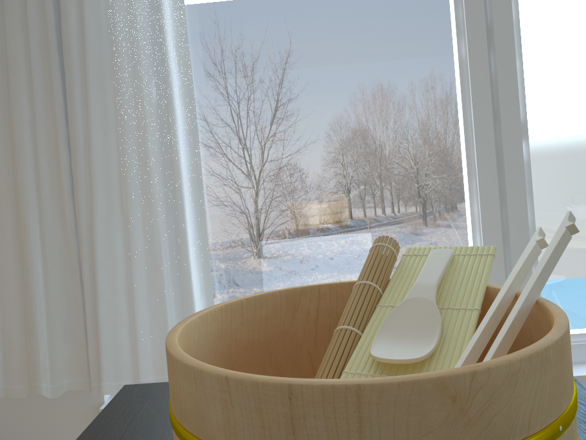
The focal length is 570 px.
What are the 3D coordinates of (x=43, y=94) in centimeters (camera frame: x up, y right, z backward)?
(40, -79, -177)

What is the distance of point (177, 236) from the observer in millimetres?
1778

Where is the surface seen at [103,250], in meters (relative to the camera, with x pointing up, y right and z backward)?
(-0.09, -0.58, -1.74)

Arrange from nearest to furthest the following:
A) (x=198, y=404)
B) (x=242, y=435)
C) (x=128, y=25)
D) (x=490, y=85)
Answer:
1. (x=242, y=435)
2. (x=198, y=404)
3. (x=128, y=25)
4. (x=490, y=85)

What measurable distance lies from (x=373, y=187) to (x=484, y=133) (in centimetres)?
40

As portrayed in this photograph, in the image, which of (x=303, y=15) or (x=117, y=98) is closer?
(x=117, y=98)

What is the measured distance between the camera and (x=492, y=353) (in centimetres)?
51

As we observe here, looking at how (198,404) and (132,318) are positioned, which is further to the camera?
(132,318)

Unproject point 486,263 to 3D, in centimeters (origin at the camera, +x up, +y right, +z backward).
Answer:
(-5, 23, -69)

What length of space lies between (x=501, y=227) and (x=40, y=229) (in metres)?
1.51

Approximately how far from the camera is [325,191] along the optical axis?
1923mm

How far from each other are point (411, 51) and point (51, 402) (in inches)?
65.8

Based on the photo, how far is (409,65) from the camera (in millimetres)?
1885

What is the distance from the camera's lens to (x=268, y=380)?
0.40 m

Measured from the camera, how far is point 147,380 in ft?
5.76

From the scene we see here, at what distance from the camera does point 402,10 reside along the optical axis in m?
1.87

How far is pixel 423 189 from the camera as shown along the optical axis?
1.91 metres

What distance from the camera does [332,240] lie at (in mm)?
1934

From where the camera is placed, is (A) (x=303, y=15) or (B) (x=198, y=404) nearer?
(B) (x=198, y=404)

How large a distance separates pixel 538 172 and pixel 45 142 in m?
1.61

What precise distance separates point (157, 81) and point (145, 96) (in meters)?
0.09

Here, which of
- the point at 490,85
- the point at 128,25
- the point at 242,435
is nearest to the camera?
the point at 242,435

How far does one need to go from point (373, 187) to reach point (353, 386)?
157cm
